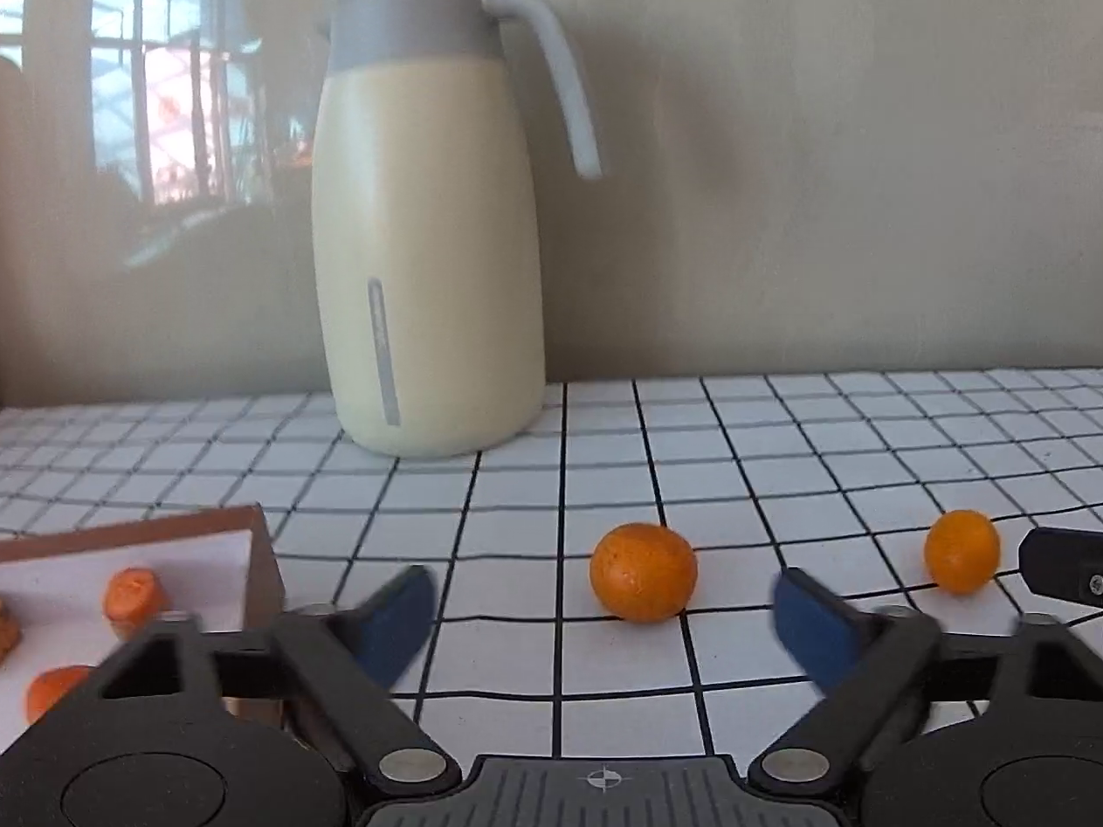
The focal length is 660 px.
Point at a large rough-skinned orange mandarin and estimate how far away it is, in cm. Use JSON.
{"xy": [641, 563], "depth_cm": 22.5}
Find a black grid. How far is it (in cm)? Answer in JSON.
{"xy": [830, 477], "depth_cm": 32.7}
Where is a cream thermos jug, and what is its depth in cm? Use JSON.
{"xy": [428, 272], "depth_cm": 31.7}
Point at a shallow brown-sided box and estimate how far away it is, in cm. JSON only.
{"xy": [214, 563], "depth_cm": 22.6}
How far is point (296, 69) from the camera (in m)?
0.391
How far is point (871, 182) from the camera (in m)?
0.435
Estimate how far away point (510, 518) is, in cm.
30.5
